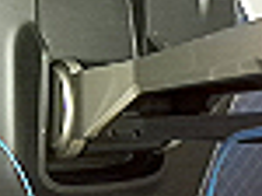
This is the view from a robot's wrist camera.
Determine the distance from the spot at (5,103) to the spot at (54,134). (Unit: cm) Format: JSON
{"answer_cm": 8}
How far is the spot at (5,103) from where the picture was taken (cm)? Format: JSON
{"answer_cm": 38}
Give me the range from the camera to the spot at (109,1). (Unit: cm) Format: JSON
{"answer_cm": 53}
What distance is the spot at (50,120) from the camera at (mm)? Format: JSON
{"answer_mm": 377}
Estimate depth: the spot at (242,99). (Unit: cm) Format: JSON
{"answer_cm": 109}
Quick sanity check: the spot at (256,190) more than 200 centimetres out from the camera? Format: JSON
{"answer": false}
